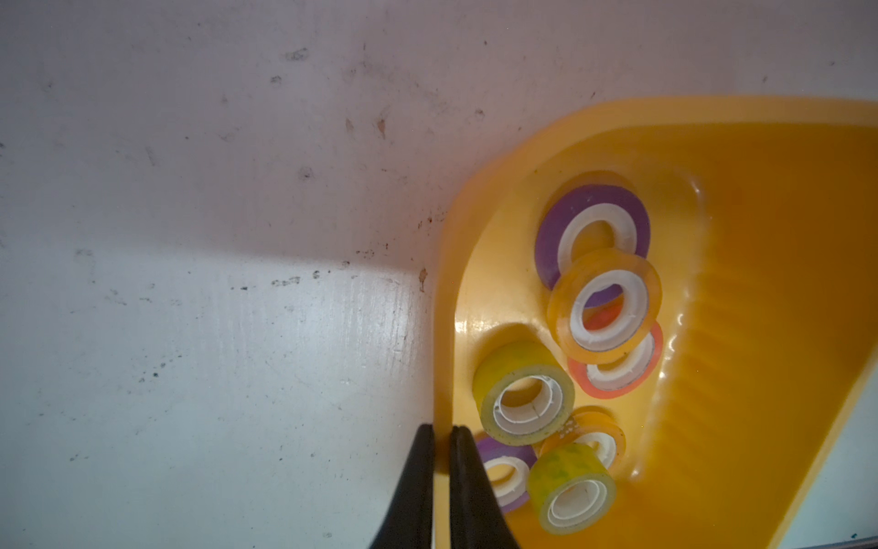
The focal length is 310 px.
From where the camera stands, is the flat coral roll at (612, 392) or the amber roll at (560, 308) closer?
amber roll

Please report the distance between the lens and the purple roll at (550, 237). Answer in inches. Leave out the unit.
5.6

The olive roll at (503, 367) width in inches? Leave out the unit.
1.9

